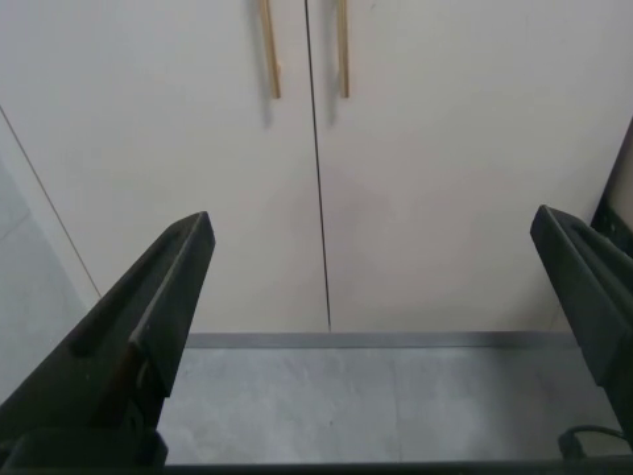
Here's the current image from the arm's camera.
Taking 1.1 metres as the threshold, is the cabinet doors @ (x=450, y=158) beyond it from the camera? (Y/N)
Answer: N.
How far off is pixel (x=329, y=189) from whoever took this picture? [m]
Answer: Approx. 0.603 metres.
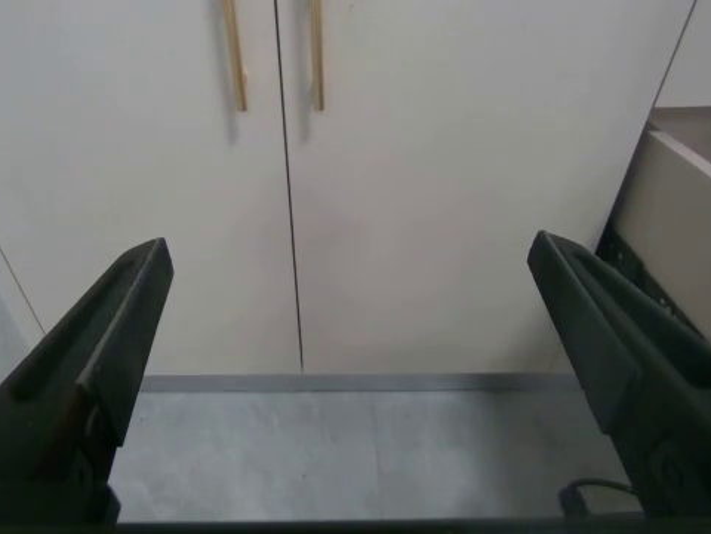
Taking 0.3 metres as the threshold, is pixel (x=658, y=208) beyond it from the camera? (Y/N)
Answer: Y.
How far off is the cabinet doors @ (x=295, y=150) from whoever took this picture? [m]
Answer: Approx. 0.549 metres.
